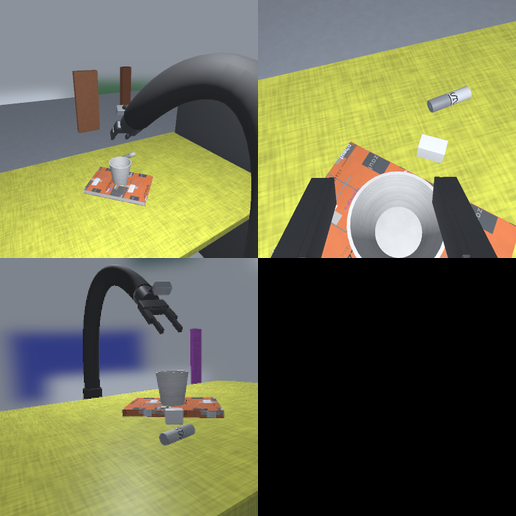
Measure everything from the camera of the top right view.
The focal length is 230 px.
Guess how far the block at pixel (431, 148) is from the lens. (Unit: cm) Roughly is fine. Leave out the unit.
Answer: 31
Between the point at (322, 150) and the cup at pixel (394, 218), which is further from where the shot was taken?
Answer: point at (322, 150)
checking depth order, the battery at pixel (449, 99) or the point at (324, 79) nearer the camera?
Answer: battery at pixel (449, 99)
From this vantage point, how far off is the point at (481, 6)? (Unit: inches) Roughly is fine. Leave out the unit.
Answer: 68
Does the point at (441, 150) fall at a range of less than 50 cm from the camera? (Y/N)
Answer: Y
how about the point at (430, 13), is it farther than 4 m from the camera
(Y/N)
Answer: N
